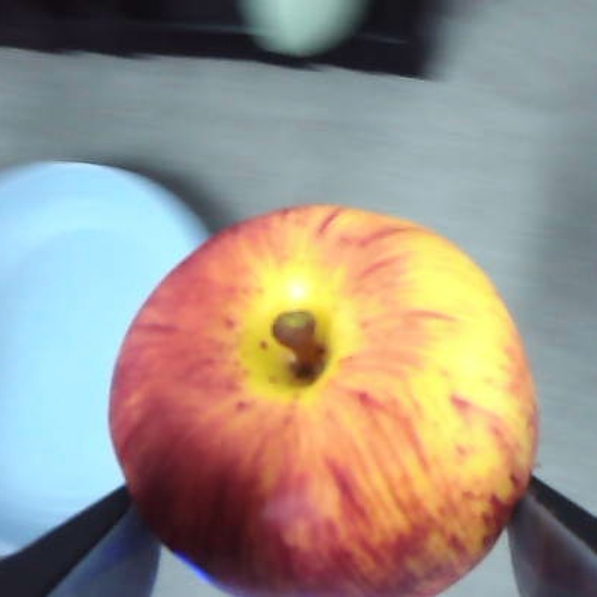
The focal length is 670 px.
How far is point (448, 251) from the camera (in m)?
0.11
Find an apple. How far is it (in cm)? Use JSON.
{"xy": [321, 411], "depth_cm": 9.5}
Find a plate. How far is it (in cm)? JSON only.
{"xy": [17, 344], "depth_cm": 37.7}
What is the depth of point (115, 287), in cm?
36.4
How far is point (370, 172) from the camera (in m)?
0.33
